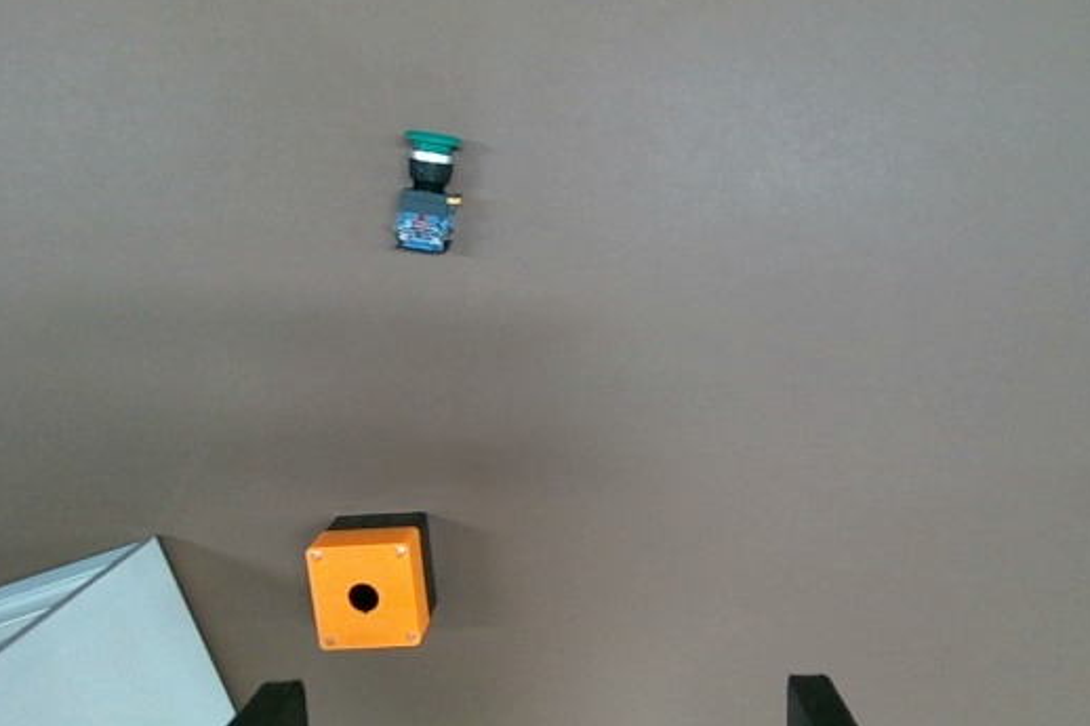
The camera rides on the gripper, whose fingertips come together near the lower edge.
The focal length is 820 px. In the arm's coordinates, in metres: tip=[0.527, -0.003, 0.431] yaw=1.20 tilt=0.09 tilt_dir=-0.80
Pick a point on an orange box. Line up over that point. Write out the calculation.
Orange box: at (371, 571)
Going straight down, the gripper lands at: (604, 357)
Error right in the picture ~ -0.162 m
Error up in the picture ~ -0.140 m
Picture right, in the arm's axes = (cos(yaw), sin(yaw)) = (cos(1.20), sin(1.20)) = (0.362, 0.932)
Picture up, in the arm's axes = (-sin(yaw), cos(yaw)) = (-0.932, 0.362)
Move = error right * picture right + error up * picture up = -0.162 * (0.362, 0.932) + (-0.140) * (-0.932, 0.362) = (0.072, -0.202) m
New position = tip + move = (0.527, -0.003) + (0.072, -0.202) = (0.599, -0.205) m
Distance to move = sqrt(0.072**2 + (-0.202)**2) = 0.214 m
Already lined up (within 0.02 m)? 0.214 >= 0.02, so no
